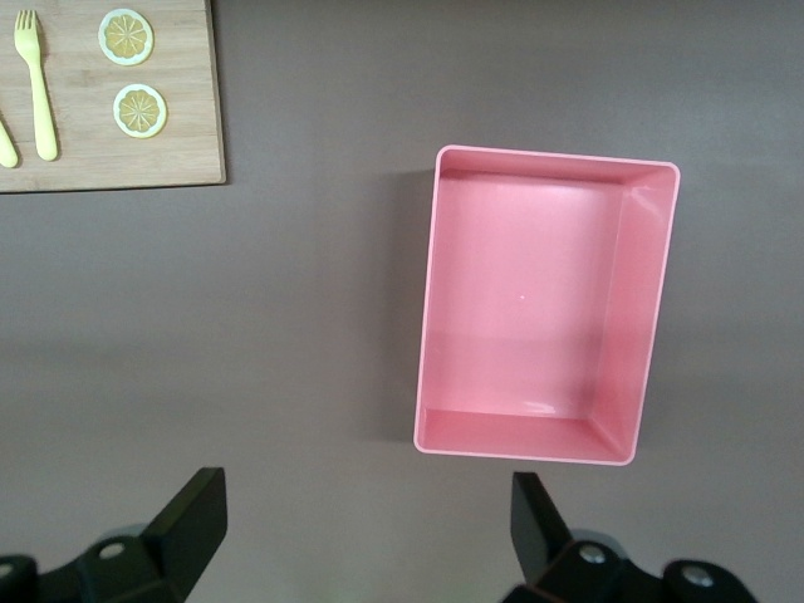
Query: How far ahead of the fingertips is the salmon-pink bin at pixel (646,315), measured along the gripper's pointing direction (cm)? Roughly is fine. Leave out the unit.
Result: 35
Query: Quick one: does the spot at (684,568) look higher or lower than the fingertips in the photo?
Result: lower
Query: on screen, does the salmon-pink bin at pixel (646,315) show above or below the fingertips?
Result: above
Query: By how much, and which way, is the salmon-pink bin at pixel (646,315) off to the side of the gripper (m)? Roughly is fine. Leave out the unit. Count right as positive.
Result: +0.27
